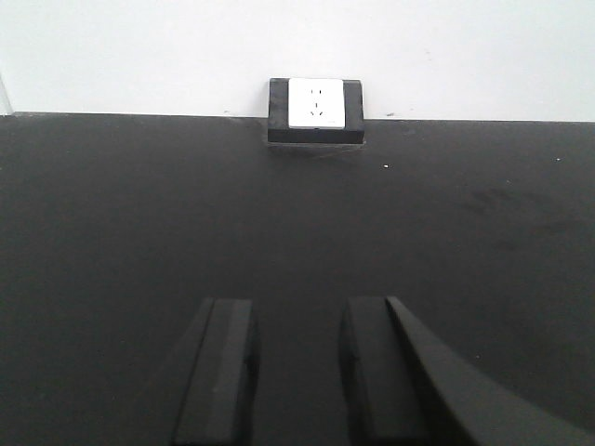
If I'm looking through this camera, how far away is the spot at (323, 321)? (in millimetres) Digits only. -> 423
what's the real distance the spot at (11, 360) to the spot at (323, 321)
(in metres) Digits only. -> 0.264
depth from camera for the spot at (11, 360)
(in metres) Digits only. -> 0.381
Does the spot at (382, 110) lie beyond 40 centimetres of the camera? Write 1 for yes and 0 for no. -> 1
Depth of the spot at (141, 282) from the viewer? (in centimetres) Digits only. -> 45.8
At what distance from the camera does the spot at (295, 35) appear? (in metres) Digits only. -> 0.693
